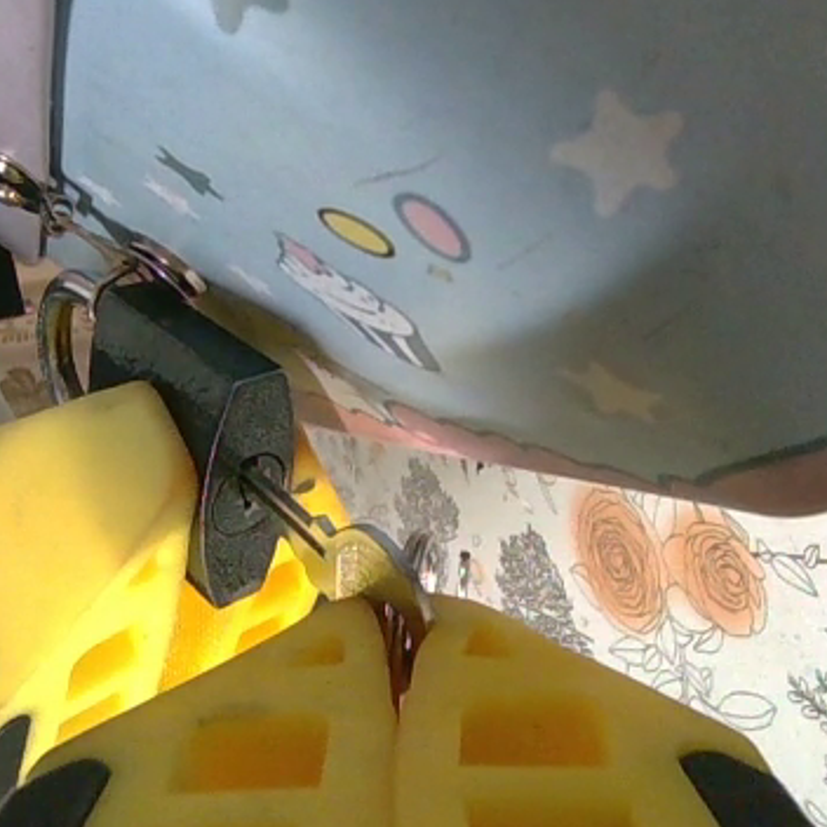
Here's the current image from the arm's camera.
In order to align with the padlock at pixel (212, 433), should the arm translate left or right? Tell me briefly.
Left for the padlock at pixel (212, 433).
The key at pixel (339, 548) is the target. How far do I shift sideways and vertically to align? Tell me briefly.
The offset is 0.6 centimetres to the left and 0.6 centimetres up.
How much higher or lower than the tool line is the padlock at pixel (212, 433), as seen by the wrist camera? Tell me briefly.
About 1.6 centimetres up.
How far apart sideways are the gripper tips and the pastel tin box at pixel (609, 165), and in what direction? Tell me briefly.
Looks like 1.4 centimetres to the right.
